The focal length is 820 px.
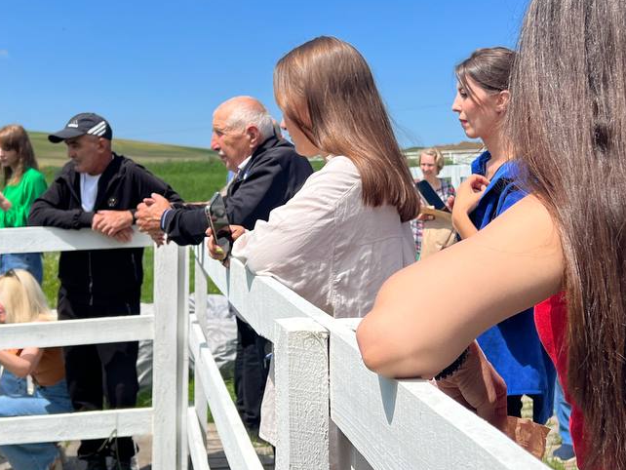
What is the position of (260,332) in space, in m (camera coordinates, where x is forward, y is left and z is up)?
(2.12, 0.13, -0.25)

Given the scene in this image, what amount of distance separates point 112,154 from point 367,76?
7.92 ft

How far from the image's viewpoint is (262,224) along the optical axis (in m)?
2.46

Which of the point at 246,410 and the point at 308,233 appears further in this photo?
the point at 246,410

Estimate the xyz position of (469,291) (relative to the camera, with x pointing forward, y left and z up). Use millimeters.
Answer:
(1037, -194, -69)

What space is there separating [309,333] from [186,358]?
2.77 metres

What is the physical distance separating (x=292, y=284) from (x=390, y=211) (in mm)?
396

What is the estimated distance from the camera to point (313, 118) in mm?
2608

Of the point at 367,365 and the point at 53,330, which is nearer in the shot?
the point at 367,365

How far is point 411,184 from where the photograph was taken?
2621mm

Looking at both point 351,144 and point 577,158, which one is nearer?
point 577,158

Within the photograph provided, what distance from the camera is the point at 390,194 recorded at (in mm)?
2531

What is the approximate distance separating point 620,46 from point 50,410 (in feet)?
13.4

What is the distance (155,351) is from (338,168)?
6.66ft

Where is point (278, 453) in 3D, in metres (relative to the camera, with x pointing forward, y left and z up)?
(1.66, 0.07, -0.43)

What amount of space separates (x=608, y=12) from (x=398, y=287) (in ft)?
1.58

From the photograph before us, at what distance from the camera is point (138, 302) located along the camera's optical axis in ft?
15.5

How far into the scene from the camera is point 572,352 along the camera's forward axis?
3.56 feet

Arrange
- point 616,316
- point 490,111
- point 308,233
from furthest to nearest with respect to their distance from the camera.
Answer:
point 490,111 > point 308,233 > point 616,316

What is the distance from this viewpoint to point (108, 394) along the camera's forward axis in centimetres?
454

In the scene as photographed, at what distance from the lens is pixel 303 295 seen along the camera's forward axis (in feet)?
8.28

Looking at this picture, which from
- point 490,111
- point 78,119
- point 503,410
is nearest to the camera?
point 503,410

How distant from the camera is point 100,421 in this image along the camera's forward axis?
4.12 m
